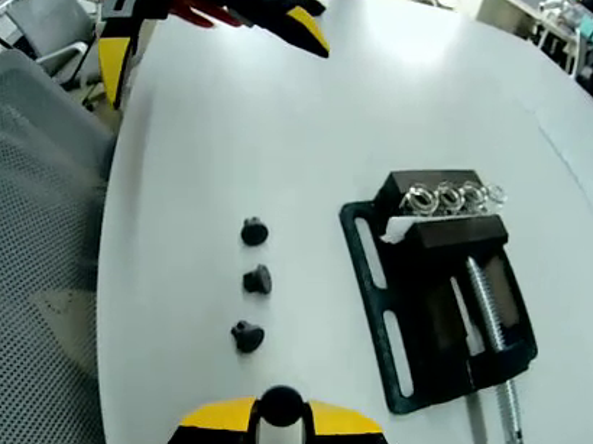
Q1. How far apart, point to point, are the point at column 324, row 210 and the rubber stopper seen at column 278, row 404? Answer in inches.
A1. 5.9 in

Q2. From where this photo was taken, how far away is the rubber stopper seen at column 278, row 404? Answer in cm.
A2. 10.9 cm

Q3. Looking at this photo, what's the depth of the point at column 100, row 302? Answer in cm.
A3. 17.8 cm

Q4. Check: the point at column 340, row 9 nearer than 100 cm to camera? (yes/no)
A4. Yes

